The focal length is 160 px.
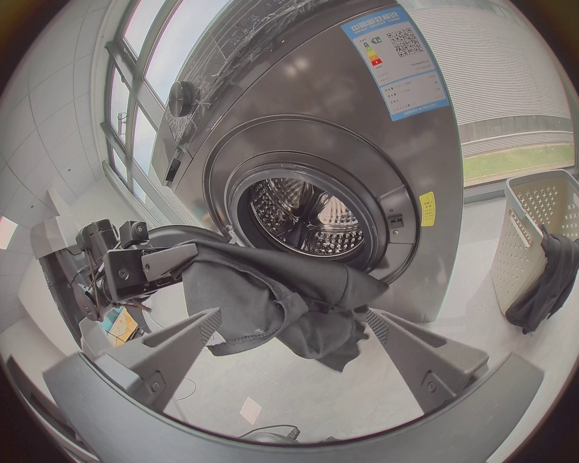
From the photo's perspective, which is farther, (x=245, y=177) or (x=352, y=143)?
(x=245, y=177)

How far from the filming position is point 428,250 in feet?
0.670

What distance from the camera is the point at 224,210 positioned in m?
0.361

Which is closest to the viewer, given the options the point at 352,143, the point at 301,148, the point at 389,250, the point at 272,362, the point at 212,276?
the point at 212,276

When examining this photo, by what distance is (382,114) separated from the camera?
12.1 cm

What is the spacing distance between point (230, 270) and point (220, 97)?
22.0cm

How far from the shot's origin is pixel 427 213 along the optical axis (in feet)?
0.551

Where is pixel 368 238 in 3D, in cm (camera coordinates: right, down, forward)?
(13.3, 1.3, 25.0)

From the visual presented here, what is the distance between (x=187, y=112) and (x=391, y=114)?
283 millimetres

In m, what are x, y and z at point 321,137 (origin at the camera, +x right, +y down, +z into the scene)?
(0.038, -0.112, 0.168)

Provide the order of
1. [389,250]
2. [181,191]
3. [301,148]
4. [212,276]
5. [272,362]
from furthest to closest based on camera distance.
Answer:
[272,362]
[181,191]
[389,250]
[301,148]
[212,276]

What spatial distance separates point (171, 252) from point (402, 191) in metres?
0.271

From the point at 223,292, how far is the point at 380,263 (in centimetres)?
28.1

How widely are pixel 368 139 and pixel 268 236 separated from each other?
37.6 cm

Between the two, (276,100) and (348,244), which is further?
(348,244)

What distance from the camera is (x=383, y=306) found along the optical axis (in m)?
0.376

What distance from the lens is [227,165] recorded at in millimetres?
257

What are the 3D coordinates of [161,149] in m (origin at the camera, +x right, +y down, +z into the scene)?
(-0.298, -0.190, 0.276)

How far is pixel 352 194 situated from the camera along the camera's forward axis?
0.208 m

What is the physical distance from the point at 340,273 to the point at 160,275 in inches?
8.11

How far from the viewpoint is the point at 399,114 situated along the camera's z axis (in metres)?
0.113

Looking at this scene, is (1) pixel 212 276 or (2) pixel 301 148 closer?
(1) pixel 212 276

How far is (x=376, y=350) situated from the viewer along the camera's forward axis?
0.412 m
